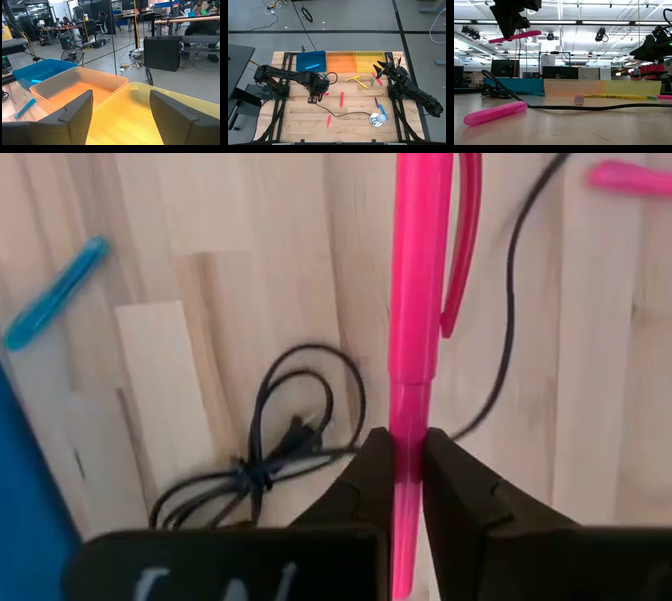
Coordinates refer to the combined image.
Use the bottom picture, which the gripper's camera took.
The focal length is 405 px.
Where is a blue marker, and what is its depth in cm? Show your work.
Location: (55, 294)
Opposite edges: (6, 348), (107, 242)
Span in the image = sqrt((107 - 6)**2 + (348 - 242)**2) = 146 px
Actual span ~ 9.0 cm
Distance from the camera = focal length * actual span / span in the image = 405 * 9.0 / 146 = 25.0 cm
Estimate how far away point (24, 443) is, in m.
0.26
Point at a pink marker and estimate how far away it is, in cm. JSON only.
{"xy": [414, 301], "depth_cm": 8.4}
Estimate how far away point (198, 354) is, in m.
0.25
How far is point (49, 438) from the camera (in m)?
0.26
